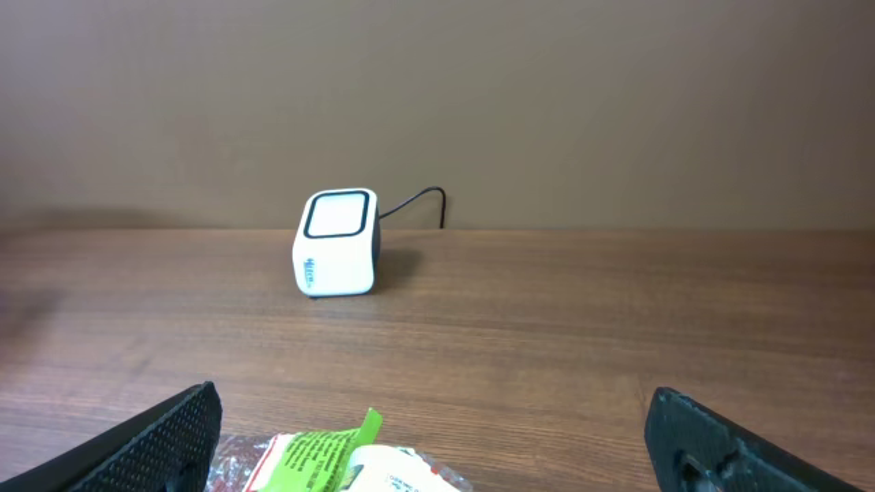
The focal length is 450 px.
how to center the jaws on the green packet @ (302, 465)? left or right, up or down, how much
Left by 0.077 m, down by 0.155 m
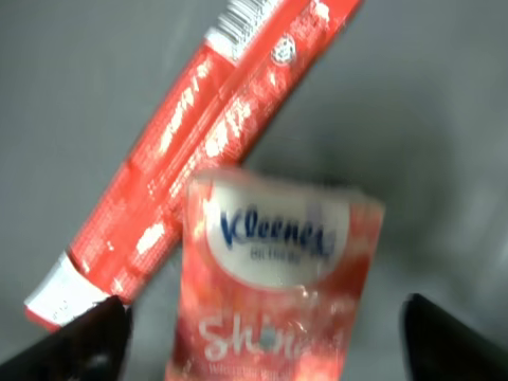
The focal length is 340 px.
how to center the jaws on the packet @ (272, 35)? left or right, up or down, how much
Right by 0.002 m, up by 0.069 m
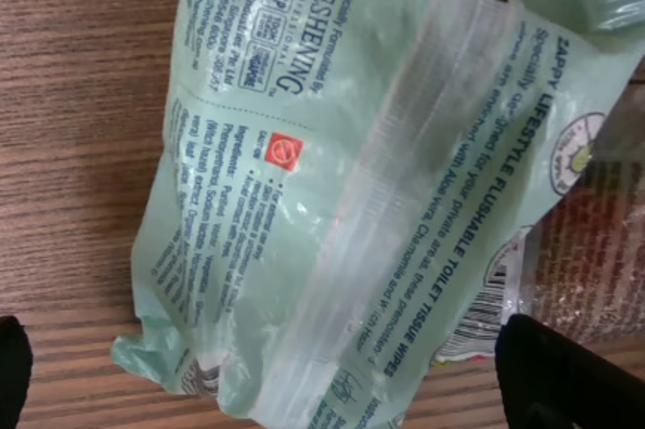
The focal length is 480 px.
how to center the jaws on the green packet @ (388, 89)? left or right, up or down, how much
Right by 0.019 m, up by 0.052 m
